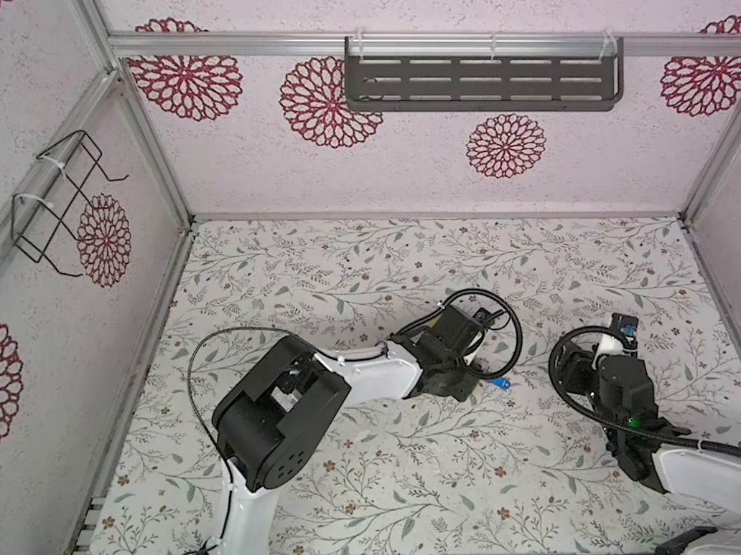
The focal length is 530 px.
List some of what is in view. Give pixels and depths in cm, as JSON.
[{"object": "thin black left cable", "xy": [214, 340], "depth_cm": 102.9}]
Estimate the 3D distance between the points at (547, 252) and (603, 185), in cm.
22.1
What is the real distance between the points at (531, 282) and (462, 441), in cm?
37.8
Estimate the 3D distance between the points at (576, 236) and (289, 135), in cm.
66.4
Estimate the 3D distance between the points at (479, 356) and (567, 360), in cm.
21.5
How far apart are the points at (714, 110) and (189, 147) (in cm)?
108.7
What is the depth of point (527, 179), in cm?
121.5
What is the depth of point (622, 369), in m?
0.696
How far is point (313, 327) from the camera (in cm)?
104.9
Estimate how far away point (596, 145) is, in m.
1.149
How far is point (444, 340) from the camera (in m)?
0.767
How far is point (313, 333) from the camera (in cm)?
104.1
